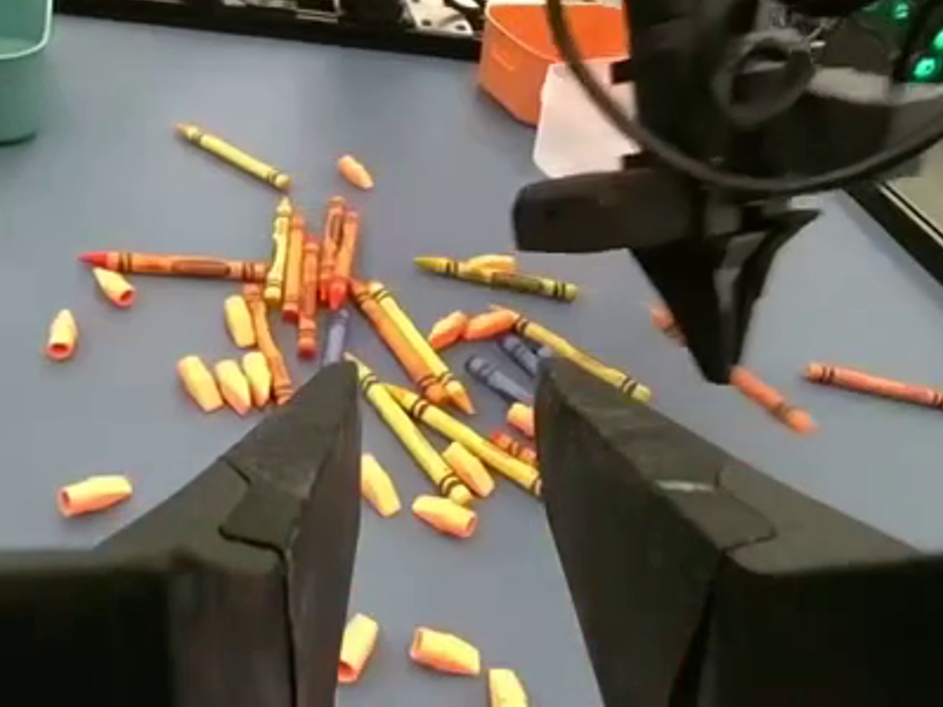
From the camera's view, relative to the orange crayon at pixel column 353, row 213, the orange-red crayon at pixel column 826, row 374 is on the right.
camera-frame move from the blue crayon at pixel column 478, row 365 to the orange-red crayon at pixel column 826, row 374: 7.6 in to the right, 0.4 in down and 1.6 in forward
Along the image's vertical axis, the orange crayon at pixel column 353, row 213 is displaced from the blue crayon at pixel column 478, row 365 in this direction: up.
